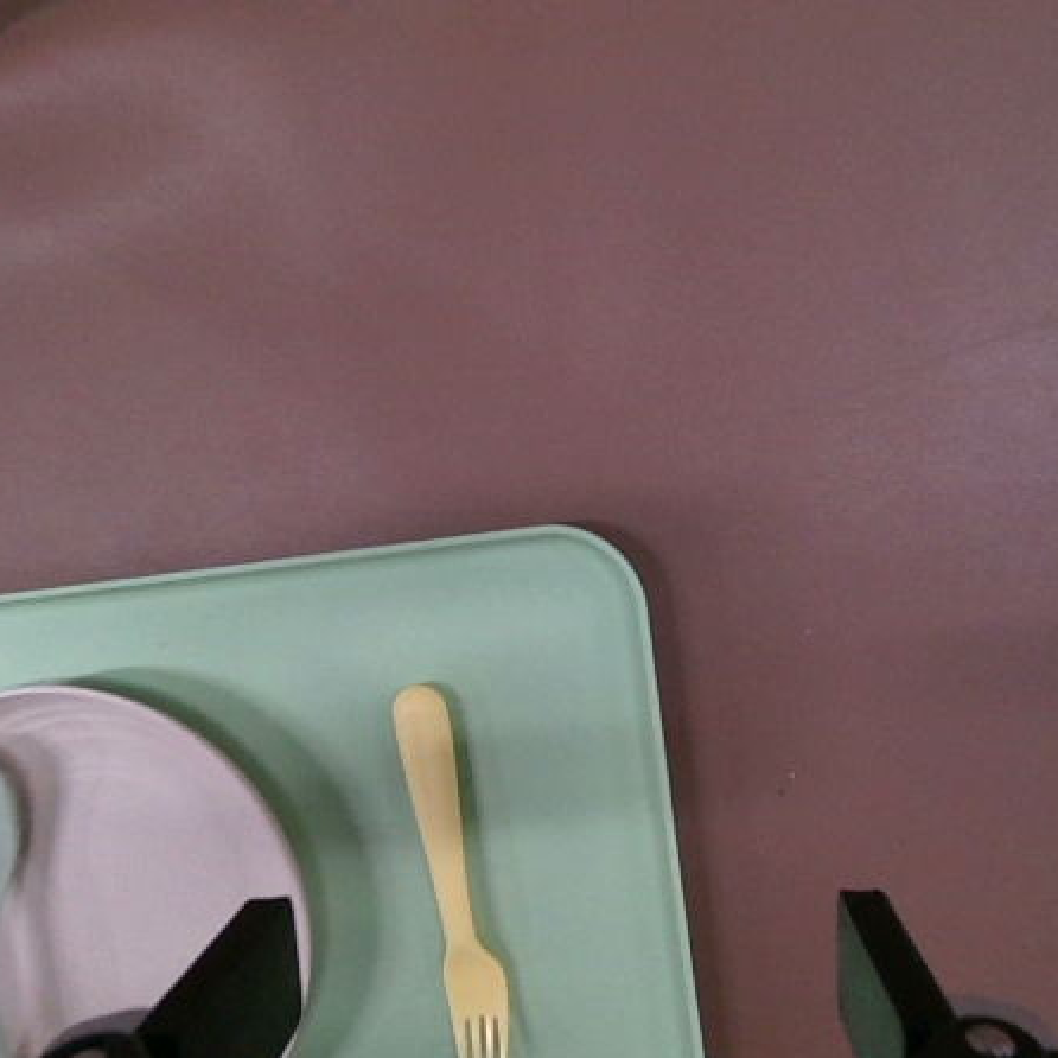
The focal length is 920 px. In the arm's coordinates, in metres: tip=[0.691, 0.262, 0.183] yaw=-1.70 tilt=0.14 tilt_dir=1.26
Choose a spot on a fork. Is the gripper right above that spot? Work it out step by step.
Fork: pixel (421, 717)
Going straight down, the gripper lands at: (665, 688)
Gap right in the picture ≈ -0.093 m
Gap up in the picture ≈ -0.012 m
Picture right, in the arm's axes = (cos(yaw), sin(yaw)) = (cos(-1.70), sin(-1.70)) = (-0.129, -0.992)
Picture up, in the arm's axes = (-sin(yaw), cos(yaw)) = (0.992, -0.129)
Move = gap right × picture right + gap up × picture up = -0.093 × (-0.129, -0.992) + (-0.012) × (0.992, -0.129) = (0.000, 0.094) m
Target = tip + move = (0.691, 0.262) + (0.000, 0.094) = (0.691, 0.356) m
Length of the move = √(0.000² + 0.094²) = 0.094 m
Lined up (within 0.02 m)? 0.094 ≥ 0.02, so no
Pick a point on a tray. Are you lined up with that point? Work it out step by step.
Tray: pixel (278, 658)
Going straight down, the gripper lands at: (665, 688)
Gap right in the picture ≈ -0.151 m
Gap up in the picture ≈ 0.010 m
Picture right, in the arm's axes = (cos(yaw), sin(yaw)) = (cos(-1.70), sin(-1.70)) = (-0.129, -0.992)
Picture up, in the arm's axes = (-sin(yaw), cos(yaw)) = (0.992, -0.129)
Move = gap right × picture right + gap up × picture up = -0.151 × (-0.129, -0.992) + 0.010 × (0.992, -0.129) = (0.029, 0.149) m
Target = tip + move = (0.691, 0.262) + (0.029, 0.149) = (0.720, 0.411) m
Length of the move = √(0.029² + 0.149²) = 0.152 m
Lined up (within 0.02 m)? 0.152 ≥ 0.02, so no
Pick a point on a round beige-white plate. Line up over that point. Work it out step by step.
Round beige-white plate: pixel (153, 840)
Going straight down, the gripper lands at: (665, 688)
Gap right in the picture ≈ -0.208 m
Gap up in the picture ≈ -0.065 m
Picture right, in the arm's axes = (cos(yaw), sin(yaw)) = (cos(-1.70), sin(-1.70)) = (-0.129, -0.992)
Picture up, in the arm's axes = (-sin(yaw), cos(yaw)) = (0.992, -0.129)
Move = gap right × picture right + gap up × picture up = -0.208 × (-0.129, -0.992) + (-0.065) × (0.992, -0.129) = (-0.038, 0.215) m
Target = tip + move = (0.691, 0.262) + (-0.038, 0.215) = (0.653, 0.477) m
Length of the move = √((-0.038)² + 0.215²) = 0.218 m
Lined up before moving (within 0.02 m)? 0.218 ≥ 0.02, so no
